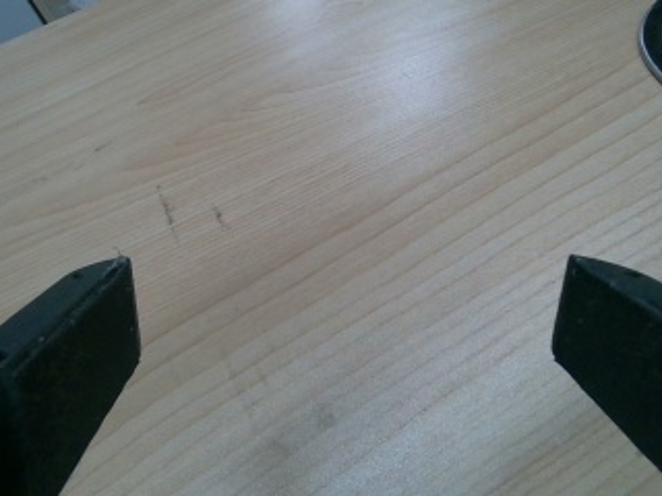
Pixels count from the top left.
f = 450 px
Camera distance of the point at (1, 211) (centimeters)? 22.4 cm.
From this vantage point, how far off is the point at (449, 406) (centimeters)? 13.9 cm.
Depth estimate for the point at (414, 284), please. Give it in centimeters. 16.6 cm.
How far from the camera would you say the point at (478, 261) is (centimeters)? 16.8 cm.
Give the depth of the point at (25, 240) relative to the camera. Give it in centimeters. 20.8 cm.
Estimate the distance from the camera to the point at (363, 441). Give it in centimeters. 13.7 cm.
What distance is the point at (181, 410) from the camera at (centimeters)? 14.9 cm.
